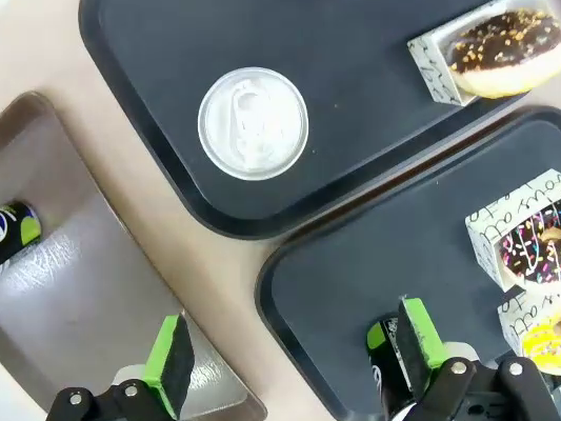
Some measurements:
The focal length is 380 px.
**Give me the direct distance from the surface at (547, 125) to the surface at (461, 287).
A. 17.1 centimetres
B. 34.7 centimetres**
A

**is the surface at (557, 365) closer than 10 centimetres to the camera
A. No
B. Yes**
A

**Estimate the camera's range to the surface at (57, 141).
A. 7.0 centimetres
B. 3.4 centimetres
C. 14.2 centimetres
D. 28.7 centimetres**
D

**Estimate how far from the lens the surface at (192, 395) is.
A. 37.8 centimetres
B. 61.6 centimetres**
A

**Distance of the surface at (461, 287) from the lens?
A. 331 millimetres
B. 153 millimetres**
A

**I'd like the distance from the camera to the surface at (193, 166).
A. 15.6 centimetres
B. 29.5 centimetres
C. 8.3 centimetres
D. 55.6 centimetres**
B

